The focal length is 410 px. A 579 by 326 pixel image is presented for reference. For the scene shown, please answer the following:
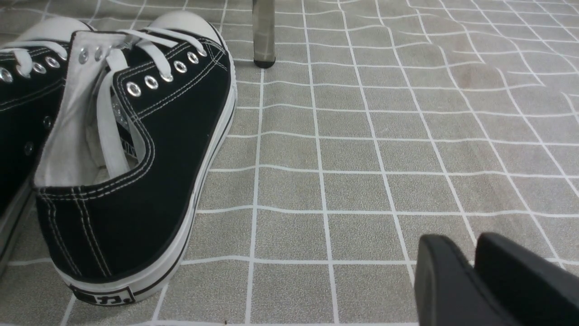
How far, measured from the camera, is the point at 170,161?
0.24 metres

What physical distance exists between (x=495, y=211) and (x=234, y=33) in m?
0.32

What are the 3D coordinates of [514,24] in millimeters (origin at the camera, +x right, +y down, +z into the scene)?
(270, -183, 517)

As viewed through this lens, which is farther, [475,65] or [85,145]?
[475,65]

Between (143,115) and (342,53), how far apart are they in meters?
0.25

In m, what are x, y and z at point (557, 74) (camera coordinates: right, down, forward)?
(0.277, -0.102, 0.439)

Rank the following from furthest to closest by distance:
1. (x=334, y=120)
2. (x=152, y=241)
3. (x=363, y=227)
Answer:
(x=334, y=120) → (x=363, y=227) → (x=152, y=241)

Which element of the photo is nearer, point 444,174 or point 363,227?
point 363,227

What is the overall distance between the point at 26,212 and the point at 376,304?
0.733ft

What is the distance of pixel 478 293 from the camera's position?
8.6 cm

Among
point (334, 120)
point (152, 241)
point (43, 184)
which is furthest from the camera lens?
point (334, 120)

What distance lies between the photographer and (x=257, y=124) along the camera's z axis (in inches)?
13.53

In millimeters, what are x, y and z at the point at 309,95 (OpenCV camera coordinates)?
(11, -69, 378)

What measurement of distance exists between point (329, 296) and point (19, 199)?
0.636ft

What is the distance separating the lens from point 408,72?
1.368 ft

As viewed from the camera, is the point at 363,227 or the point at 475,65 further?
the point at 475,65

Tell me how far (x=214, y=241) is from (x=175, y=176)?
4.9cm

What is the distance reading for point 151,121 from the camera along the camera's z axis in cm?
24.9

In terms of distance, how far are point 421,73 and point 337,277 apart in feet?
0.85

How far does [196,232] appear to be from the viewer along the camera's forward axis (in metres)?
0.26

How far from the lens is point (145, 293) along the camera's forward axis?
0.23m

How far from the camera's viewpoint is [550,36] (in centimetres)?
50.1

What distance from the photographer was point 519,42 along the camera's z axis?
18.99 inches
